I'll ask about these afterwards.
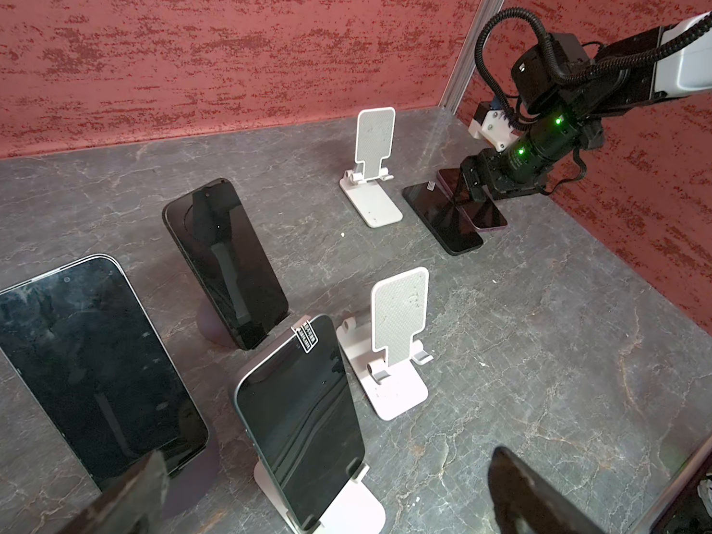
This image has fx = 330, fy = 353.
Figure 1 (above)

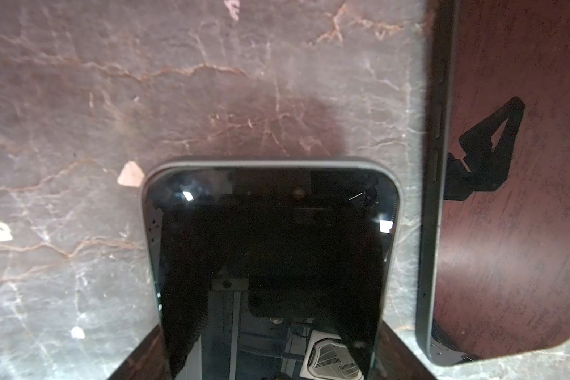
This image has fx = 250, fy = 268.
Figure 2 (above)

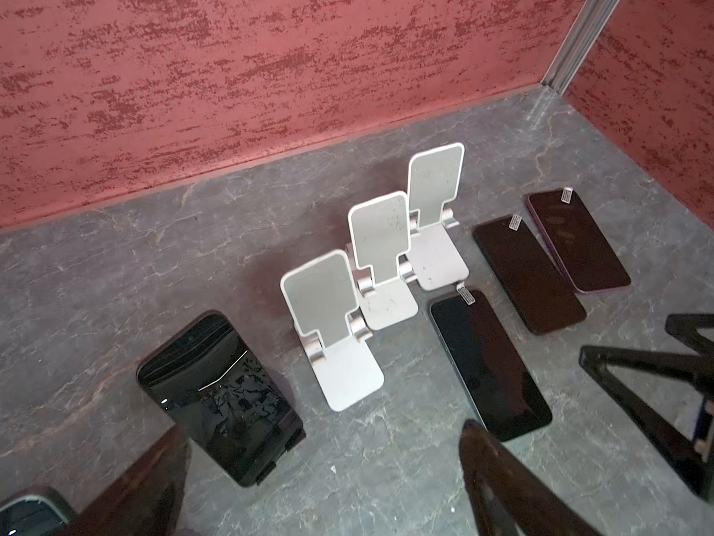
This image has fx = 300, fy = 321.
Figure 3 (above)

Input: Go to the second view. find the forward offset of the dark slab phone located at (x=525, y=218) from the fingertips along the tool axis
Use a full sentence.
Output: The fingertips would draw even with the dark slab phone located at (x=525, y=218) after a forward move of 1.8 cm.
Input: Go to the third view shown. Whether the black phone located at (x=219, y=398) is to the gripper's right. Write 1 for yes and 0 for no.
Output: 0
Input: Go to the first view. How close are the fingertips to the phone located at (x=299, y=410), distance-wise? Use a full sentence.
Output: The gap from the gripper tips to the phone located at (x=299, y=410) is around 10.5 cm.
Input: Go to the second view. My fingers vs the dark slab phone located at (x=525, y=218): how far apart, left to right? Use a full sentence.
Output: In the left-right direction, the dark slab phone located at (x=525, y=218) is displaced from the claw by 10.2 cm to the right.
